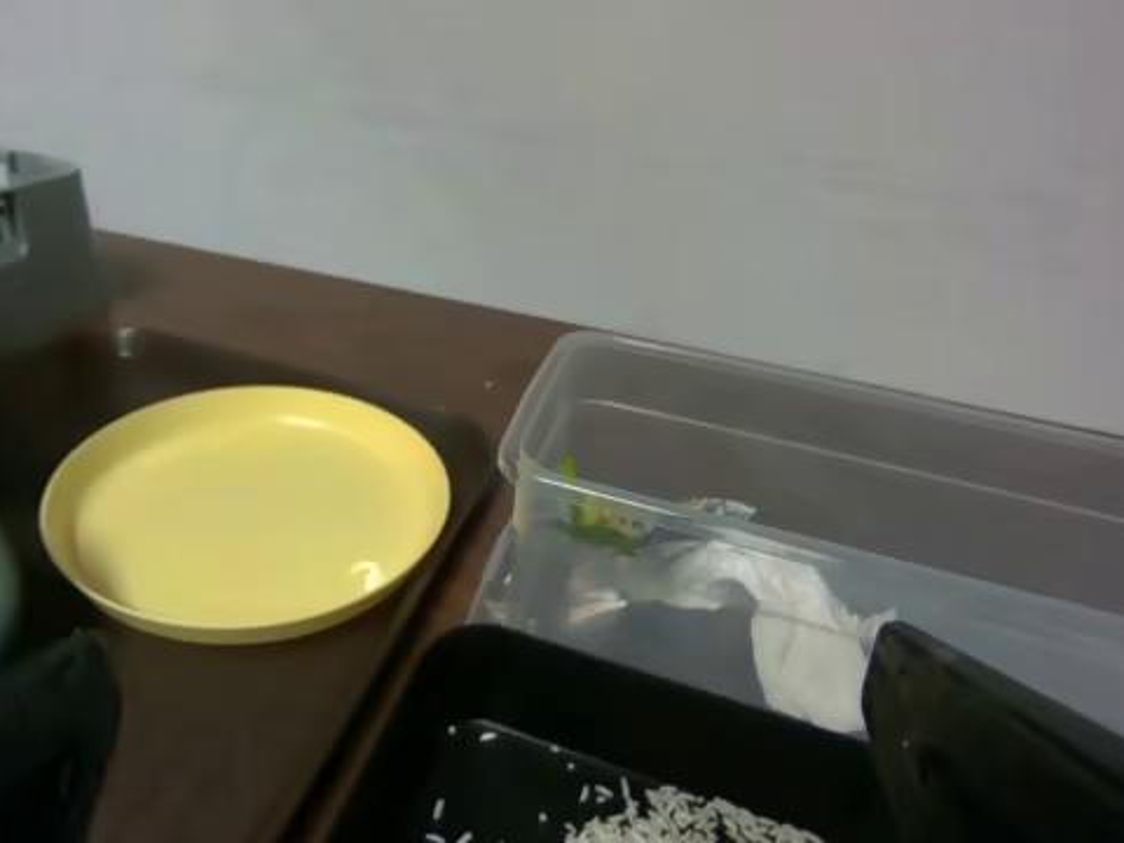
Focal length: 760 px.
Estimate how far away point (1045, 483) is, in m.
0.328
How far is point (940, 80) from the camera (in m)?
0.473
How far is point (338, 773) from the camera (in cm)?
26.3
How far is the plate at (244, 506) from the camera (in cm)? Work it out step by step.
Physical span ~ 18.3 cm
Edge pixels: (40, 515), (446, 515)
Apparent span = 446 - 40 = 406 px
Distance from the camera = focal length * physical span / apparent span = 760 * 18.3 / 406 = 34.3 cm
